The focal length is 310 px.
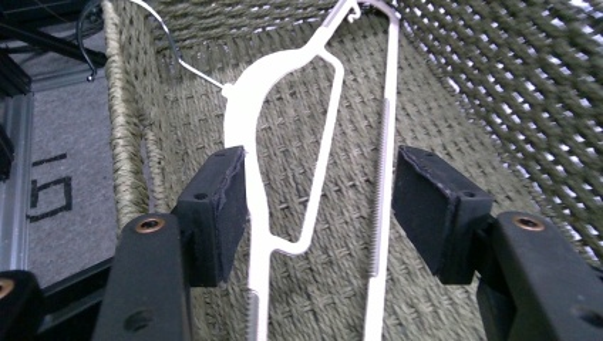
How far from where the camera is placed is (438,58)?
0.289 metres

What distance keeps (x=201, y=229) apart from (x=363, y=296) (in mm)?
154

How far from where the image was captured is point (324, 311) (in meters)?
0.193

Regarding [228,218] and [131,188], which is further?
[131,188]

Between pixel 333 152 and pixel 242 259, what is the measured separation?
10.7 centimetres

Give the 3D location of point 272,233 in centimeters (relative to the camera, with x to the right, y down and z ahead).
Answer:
(-2.0, 4.4, 21.4)

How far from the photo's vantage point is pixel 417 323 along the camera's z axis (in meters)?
0.192

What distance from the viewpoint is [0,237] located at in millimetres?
882

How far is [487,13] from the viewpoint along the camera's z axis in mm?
231

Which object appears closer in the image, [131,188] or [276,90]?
[131,188]

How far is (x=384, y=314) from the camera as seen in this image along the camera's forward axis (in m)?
0.193

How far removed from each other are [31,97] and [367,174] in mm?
1351

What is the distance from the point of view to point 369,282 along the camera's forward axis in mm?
202

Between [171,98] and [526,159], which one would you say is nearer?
[526,159]

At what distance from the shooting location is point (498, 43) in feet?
0.750

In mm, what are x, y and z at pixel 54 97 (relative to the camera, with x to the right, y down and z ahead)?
(-885, -264, 1098)

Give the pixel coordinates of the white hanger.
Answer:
(285,142)

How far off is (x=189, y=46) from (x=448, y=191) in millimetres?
289
